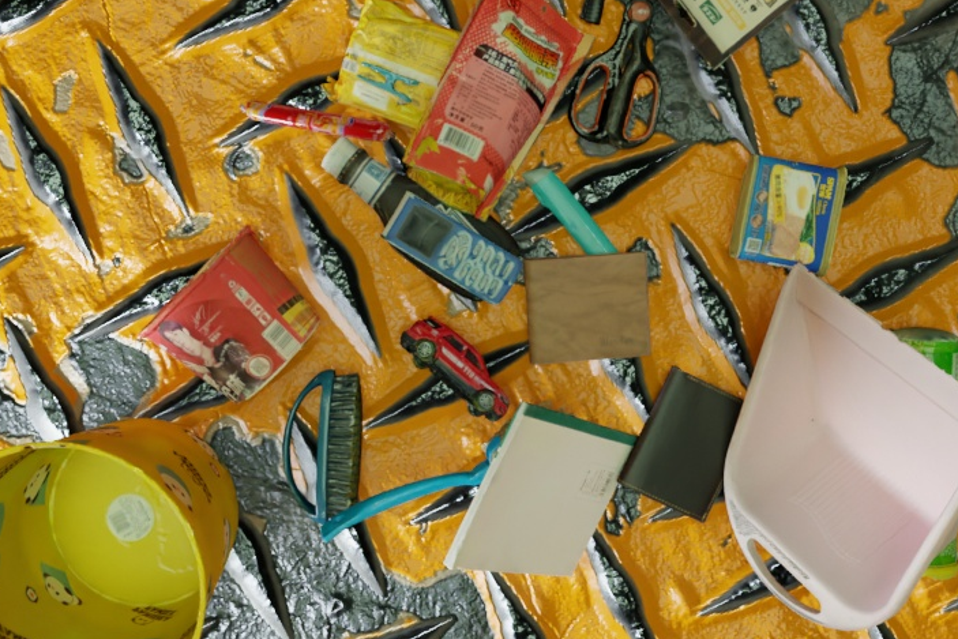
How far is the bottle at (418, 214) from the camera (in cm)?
115.1
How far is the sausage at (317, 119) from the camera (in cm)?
114.8
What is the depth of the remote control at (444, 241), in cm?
111.6
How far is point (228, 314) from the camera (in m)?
1.062
